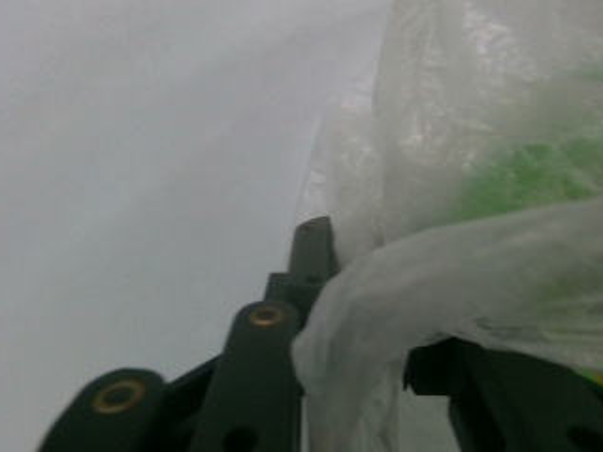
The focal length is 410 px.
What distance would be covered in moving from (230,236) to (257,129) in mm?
39

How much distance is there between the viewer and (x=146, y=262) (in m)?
0.130

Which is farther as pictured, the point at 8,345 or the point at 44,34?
the point at 44,34

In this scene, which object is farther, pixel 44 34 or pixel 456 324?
pixel 44 34

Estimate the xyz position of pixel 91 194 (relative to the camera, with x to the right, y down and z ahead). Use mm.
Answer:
(-68, -10, 134)

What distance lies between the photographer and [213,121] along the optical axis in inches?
5.58

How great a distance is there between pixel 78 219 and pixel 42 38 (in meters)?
0.068

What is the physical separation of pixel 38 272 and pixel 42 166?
0.113 feet

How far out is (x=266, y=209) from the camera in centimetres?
13.5

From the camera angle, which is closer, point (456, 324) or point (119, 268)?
point (456, 324)

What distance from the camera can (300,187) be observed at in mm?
132

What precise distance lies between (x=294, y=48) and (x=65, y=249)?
0.104 meters

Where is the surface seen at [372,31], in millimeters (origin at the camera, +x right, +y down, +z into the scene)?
(27, -74, 153)

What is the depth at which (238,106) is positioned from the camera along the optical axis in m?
0.143

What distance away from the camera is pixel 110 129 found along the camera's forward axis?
0.140 meters

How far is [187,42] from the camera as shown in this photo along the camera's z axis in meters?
0.149

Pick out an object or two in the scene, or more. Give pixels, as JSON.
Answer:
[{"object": "film", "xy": [362, 311]}]

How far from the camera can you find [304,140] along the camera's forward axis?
139mm
